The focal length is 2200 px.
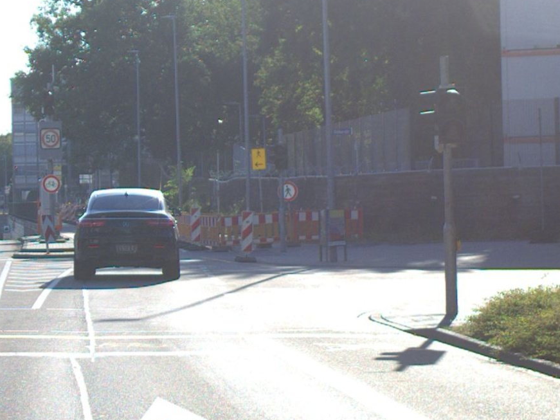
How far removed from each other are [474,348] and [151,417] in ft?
26.7

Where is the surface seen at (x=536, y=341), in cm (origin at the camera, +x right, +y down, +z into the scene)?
(246, 125, 2134)

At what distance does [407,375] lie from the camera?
19.6 m

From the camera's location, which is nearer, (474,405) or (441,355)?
(474,405)

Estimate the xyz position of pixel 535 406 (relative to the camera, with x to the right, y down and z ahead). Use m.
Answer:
(1.92, 1.47, 16.78)

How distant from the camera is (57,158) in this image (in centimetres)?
7124

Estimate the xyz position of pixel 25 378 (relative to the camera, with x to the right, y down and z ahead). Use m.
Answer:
(-2.22, 1.46, 19.11)

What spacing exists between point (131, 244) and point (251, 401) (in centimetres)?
2348

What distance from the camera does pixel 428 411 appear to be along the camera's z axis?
16.2 meters

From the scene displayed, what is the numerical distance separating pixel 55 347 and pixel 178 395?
6.04 metres

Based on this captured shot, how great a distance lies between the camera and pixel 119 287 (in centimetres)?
3739

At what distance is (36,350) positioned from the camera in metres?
22.9

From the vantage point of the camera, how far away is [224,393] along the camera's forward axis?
17823 mm

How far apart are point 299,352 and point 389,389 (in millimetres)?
4437

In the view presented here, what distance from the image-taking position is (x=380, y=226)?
6634cm

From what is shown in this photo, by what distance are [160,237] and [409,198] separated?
26.6 meters

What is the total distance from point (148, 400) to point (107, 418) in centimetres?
129

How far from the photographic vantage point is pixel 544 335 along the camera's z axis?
69.7ft

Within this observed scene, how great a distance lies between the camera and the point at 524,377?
19256 millimetres
